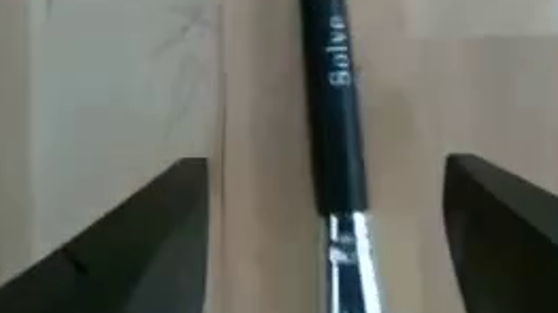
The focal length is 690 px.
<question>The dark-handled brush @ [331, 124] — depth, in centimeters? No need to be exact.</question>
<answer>Around 16 cm.</answer>
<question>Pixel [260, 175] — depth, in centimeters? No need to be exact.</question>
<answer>Pixel [260, 175] sits about 16 cm away.</answer>
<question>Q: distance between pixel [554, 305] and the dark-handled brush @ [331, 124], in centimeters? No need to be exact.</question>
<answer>About 8 cm apart.</answer>
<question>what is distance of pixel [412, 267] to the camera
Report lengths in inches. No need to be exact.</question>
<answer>Approximately 7 in.</answer>
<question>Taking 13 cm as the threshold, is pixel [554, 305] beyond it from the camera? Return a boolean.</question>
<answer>false</answer>
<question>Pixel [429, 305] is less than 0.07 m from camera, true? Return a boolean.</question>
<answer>false</answer>
